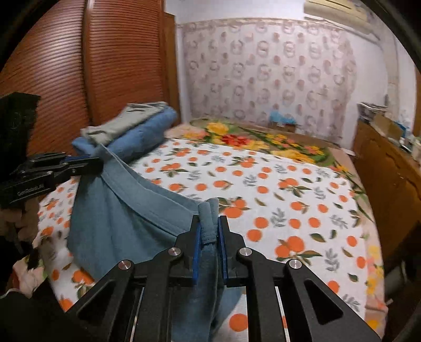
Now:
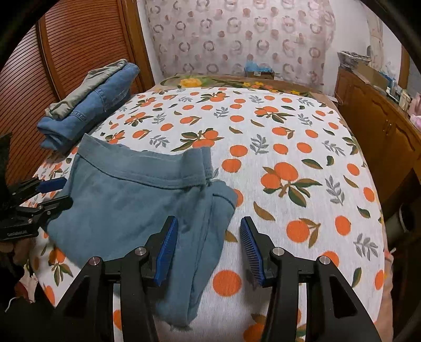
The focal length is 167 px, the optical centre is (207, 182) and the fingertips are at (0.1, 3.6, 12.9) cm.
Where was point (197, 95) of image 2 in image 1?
[229, 156]
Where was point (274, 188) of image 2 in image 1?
[284, 257]
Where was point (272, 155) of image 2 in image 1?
[287, 228]
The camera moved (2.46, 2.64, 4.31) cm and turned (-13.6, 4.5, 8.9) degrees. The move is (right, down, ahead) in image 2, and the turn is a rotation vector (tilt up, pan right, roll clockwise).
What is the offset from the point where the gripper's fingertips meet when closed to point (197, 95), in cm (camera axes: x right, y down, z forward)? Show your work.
Same point in image 1: (229, 156)
Lens distortion: too large to triangulate
Depth ~ 29.8 cm
Right of the camera ~ -2.0 cm
Down from the camera ~ -17.1 cm
From the fingertips = (right, down, depth) - fingertips = (-2.0, -17.1, 29.8) - (0.1, 3.6, 12.9) = (-2.1, -20.7, 16.9) cm
Between the fingers? no
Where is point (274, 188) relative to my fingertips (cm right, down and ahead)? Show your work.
Same point in image 1: (284, 257)
Lens distortion: too large to triangulate
Depth ~ 14.2 cm
Right of the camera ~ 6.1 cm
Down from the camera ~ 0.6 cm
From the fingertips = (right, down, depth) - fingertips = (6.1, 0.6, 14.2) - (0.1, 3.6, 12.9) = (6.0, -3.0, 1.3) cm
Between the fingers? no
